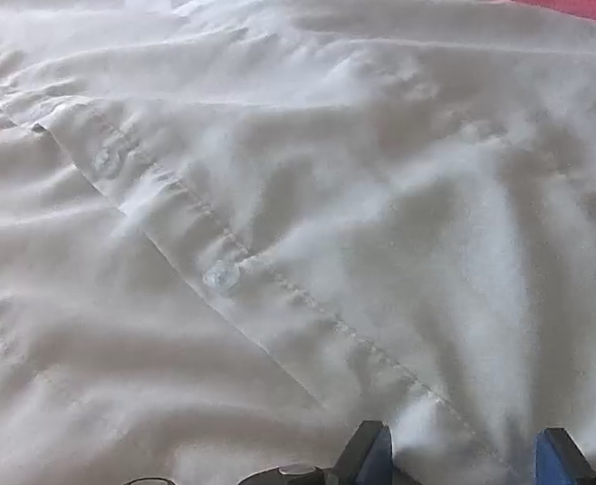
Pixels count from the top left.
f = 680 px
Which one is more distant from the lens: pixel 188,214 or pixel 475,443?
Pixel 188,214 is further.

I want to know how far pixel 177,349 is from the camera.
0.189 metres.

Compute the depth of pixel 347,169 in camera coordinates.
The camera is 0.226 metres from pixel 347,169.

